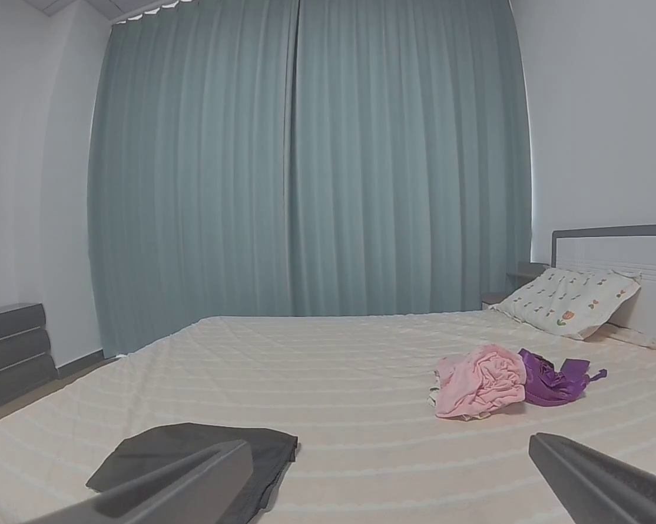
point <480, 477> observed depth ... 14.4 inches
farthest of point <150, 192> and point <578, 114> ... Point <150, 192>
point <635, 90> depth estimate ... 30.3 inches
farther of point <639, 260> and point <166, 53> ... Point <166, 53>
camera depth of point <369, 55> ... 73.7 inches
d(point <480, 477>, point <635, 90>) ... 59.5 inches
